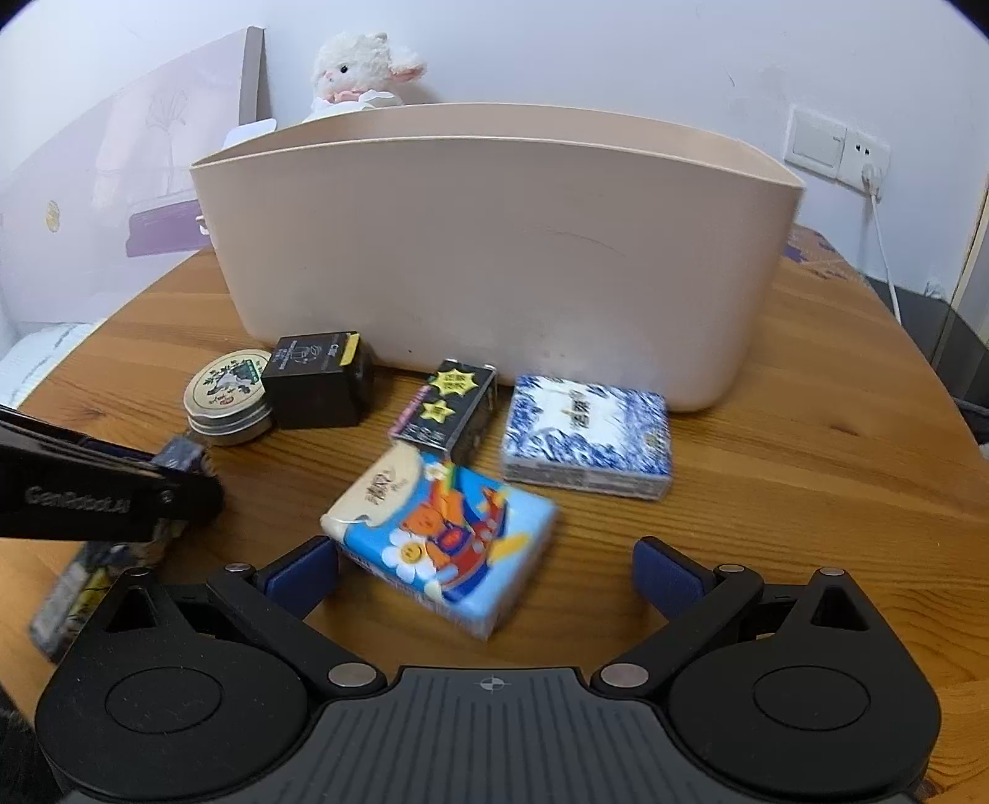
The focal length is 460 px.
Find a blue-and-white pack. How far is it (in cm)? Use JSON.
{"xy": [581, 436], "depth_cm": 16.8}
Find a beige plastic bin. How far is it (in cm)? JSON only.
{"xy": [578, 243], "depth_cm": 14.7}
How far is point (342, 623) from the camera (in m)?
0.137
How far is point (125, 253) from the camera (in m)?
0.679
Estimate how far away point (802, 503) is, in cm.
17.0
